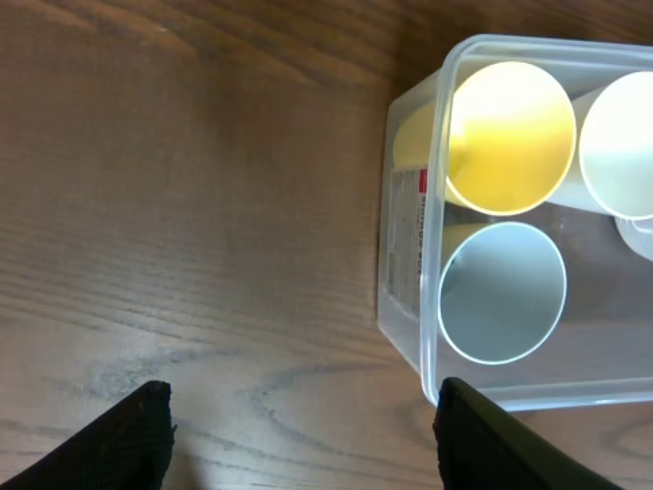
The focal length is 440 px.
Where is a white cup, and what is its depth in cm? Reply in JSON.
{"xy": [640, 123], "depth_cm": 24.0}
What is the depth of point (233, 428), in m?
0.307
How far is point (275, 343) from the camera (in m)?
0.305
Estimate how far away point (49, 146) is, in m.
0.262
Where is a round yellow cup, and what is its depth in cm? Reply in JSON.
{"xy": [513, 117], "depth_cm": 25.8}
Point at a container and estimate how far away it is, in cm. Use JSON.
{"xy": [634, 349], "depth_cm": 36.7}
